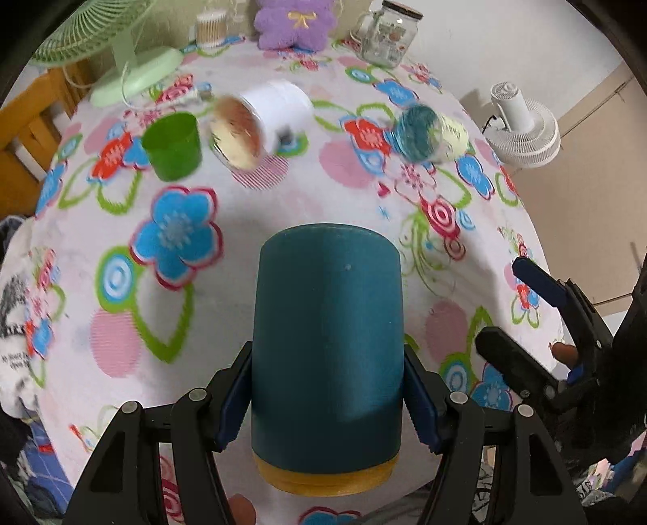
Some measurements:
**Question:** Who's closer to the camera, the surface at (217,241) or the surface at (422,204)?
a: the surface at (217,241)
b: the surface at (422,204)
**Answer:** a: the surface at (217,241)

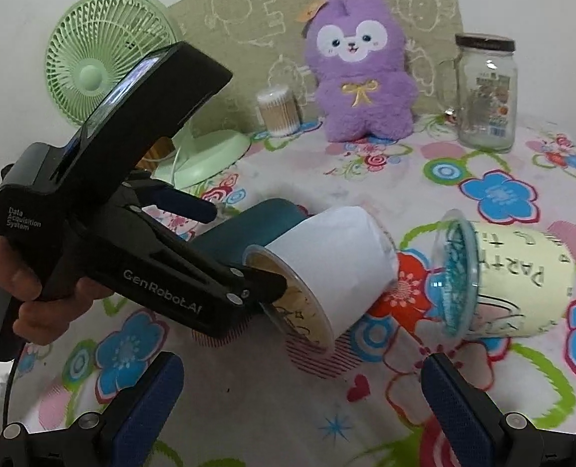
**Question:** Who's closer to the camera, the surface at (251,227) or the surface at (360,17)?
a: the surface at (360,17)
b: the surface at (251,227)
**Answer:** b: the surface at (251,227)

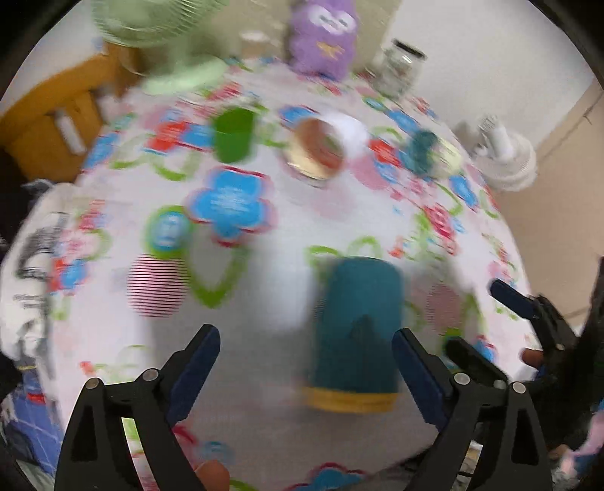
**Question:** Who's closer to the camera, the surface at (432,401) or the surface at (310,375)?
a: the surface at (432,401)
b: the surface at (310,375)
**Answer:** a: the surface at (432,401)

